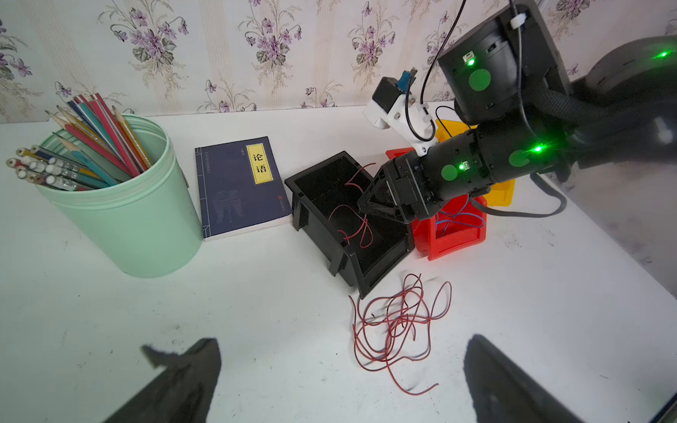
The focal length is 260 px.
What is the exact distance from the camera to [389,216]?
0.299 meters

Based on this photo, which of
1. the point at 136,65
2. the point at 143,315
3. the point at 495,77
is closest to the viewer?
the point at 495,77

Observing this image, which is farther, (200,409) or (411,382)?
(411,382)

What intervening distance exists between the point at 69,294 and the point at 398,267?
1.376 feet

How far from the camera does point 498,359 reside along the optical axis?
7.8 centimetres

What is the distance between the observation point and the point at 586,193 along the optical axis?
64.1 cm

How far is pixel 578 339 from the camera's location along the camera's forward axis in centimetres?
39.1

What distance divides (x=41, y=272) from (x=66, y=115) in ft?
0.639

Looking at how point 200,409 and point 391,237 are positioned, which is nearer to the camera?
point 200,409

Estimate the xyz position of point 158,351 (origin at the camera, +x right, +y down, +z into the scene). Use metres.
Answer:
(-0.198, 0.144, 0.291)

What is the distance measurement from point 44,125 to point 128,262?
347 millimetres

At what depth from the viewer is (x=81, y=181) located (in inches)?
8.92

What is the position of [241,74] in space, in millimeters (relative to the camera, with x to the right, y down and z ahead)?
(-205, -273, 539)

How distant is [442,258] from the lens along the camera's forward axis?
0.430m

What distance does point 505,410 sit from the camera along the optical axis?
75 millimetres

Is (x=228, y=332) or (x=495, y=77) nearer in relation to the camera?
(x=495, y=77)

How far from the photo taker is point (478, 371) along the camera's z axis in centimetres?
8.7

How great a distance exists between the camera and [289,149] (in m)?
0.518

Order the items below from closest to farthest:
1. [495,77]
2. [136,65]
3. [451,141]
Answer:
[495,77], [451,141], [136,65]

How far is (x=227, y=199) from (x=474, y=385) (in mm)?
398

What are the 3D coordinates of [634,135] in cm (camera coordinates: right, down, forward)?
(18.0, -4.3, 15.1)

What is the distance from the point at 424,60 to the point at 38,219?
2.682ft

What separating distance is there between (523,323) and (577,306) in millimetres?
125
